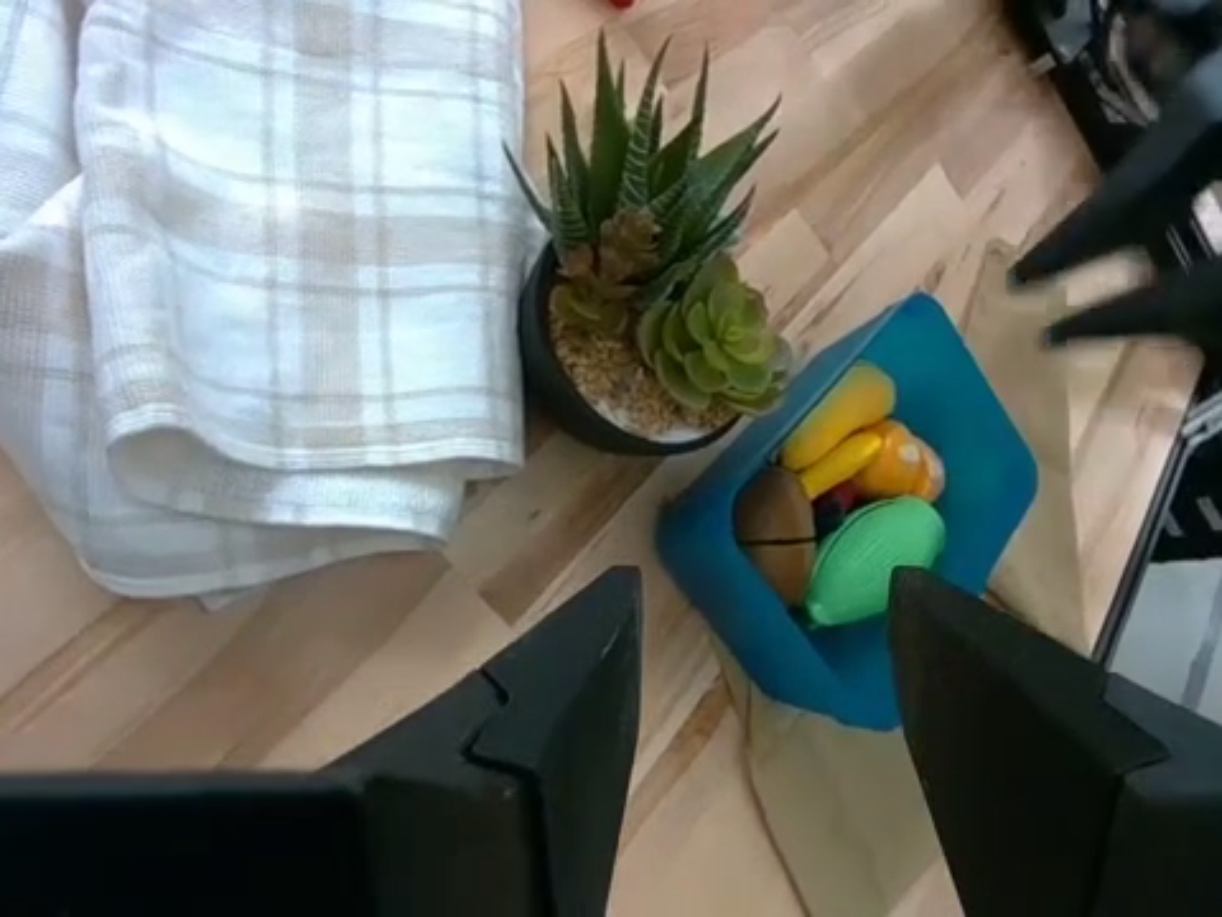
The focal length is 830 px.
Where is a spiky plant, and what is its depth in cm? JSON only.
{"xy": [640, 220], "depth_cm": 26.8}
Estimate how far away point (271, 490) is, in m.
0.259
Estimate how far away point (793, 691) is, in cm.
36.2
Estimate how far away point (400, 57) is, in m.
0.310
